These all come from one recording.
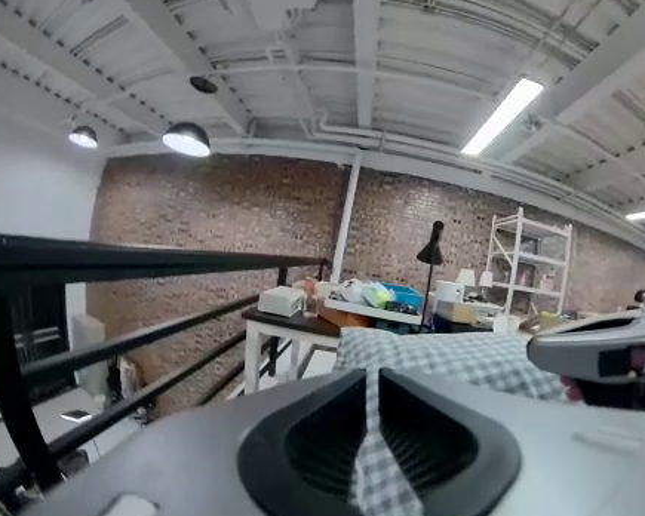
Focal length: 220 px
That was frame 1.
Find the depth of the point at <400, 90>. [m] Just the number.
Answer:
2.07
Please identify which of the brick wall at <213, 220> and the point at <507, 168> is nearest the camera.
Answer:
point at <507, 168>
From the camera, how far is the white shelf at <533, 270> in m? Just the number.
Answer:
2.51
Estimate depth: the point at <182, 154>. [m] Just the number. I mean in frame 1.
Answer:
3.71
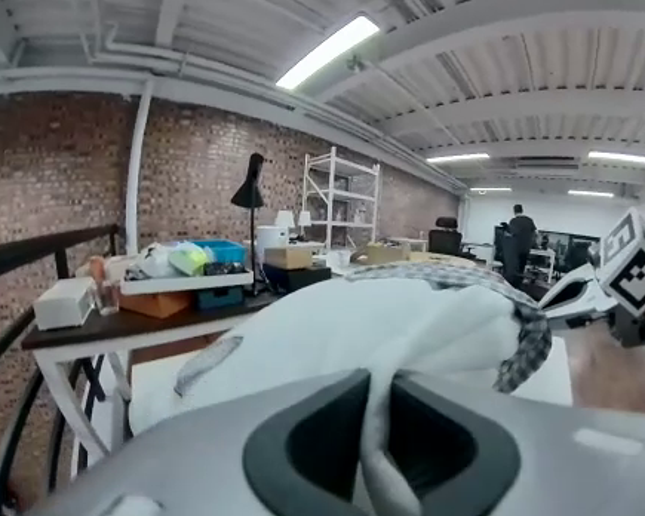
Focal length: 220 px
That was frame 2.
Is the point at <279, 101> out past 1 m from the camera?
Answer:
Yes.
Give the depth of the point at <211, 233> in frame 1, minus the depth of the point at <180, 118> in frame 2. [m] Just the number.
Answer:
1.29
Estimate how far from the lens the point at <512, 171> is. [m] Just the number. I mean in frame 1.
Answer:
2.26
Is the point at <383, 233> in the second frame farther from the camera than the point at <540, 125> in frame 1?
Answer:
Yes.
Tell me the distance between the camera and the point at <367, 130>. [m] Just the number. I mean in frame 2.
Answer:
3.34
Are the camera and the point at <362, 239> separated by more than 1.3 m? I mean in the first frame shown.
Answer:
Yes.
